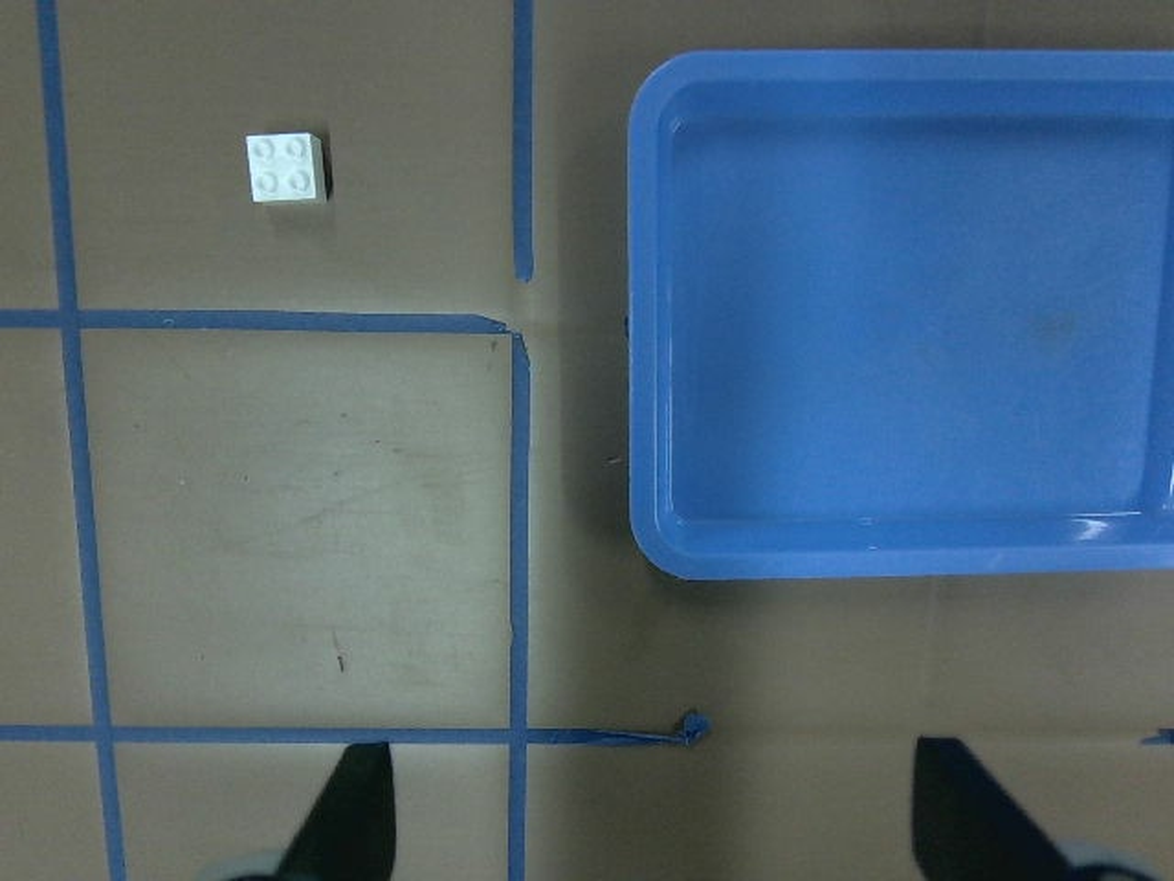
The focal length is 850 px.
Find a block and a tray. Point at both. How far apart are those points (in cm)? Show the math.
Block: pixel (287, 173), depth ≈ 40.7 cm
Tray: pixel (903, 358), depth ≈ 43.8 cm
Offset in the image plane ≈ 31.8 cm
Depth offset = 43.8 − 40.7 = 3.1 cm
Distance = √(offset in the image plane² + depth offset²) = √(31.8² + 3.1²) = 32.0 cm
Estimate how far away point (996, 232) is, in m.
0.427
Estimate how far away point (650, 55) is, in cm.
40.5
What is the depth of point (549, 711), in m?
0.478
